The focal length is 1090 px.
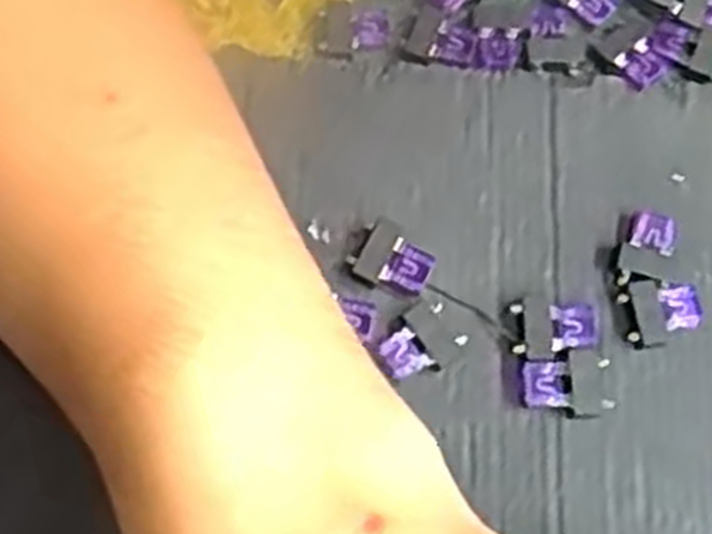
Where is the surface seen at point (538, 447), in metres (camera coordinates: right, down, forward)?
(0.045, 0.043, 0.270)

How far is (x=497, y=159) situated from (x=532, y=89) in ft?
0.080

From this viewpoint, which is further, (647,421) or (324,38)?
(324,38)

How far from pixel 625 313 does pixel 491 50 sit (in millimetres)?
81

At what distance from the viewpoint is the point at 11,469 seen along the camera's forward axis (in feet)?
0.921

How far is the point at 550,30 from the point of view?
0.989 feet

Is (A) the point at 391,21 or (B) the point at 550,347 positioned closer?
(B) the point at 550,347

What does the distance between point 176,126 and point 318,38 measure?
9.5cm

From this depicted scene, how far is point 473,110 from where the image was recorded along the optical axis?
0.965 feet

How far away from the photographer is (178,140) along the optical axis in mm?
215

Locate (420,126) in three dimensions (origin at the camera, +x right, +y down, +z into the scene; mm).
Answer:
(17, -38, 292)

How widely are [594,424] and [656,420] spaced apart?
0.052 feet

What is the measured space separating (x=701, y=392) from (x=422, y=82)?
109mm

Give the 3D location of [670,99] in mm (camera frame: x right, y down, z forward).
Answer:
(87, -46, 296)

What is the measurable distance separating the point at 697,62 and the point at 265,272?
6.16 inches

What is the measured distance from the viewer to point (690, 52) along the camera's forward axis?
0.986ft

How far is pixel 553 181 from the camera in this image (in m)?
0.287

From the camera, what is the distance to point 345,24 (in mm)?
301

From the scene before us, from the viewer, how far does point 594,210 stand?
0.286 m

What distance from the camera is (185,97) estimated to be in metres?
0.223

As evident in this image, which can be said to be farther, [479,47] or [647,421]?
[479,47]
